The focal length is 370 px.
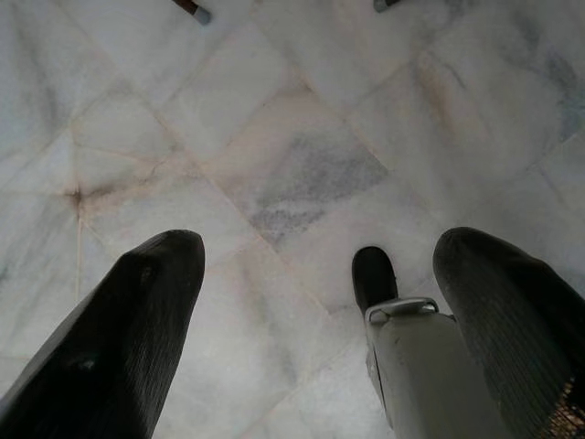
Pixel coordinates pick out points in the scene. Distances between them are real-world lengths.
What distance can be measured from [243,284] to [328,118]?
0.340m

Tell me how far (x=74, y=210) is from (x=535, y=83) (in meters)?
0.880

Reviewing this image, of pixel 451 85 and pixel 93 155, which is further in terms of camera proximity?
pixel 93 155

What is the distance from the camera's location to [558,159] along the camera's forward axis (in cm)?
63.5

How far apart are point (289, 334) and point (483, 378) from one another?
2.004 feet

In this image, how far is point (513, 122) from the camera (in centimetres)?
64.5

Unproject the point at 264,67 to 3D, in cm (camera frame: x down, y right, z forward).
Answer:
(-28.8, -6.1, 69.6)

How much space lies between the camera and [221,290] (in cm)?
67.9

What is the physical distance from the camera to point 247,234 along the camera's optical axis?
67.9cm

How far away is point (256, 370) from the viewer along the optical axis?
666 mm

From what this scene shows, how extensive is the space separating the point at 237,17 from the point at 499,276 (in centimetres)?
76.7

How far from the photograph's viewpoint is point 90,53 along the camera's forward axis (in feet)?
2.437

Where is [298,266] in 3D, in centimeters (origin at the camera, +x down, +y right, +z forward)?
(8.3, 0.2, 66.6)

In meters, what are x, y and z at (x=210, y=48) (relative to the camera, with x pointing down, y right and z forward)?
(-0.330, -0.167, 0.711)

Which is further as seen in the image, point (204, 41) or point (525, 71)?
point (204, 41)

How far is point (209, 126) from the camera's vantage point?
2.297ft

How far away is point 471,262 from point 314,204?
23.12 inches

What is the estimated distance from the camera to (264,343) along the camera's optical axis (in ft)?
2.187

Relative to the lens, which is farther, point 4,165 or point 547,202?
point 4,165

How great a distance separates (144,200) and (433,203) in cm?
53.1

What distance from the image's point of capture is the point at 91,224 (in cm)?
71.4
